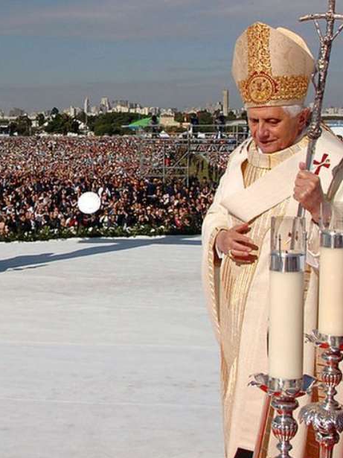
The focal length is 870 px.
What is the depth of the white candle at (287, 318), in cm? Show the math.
Opposite edges: (287, 272), (285, 380)
Actual size ≈ 23.2 cm
Apparent size = √((287 - 285)² + (380 - 272)²) = 108 px
Depth = focal length × actual size / apparent size = 870 × 23.2 / 108 = 186.9 cm
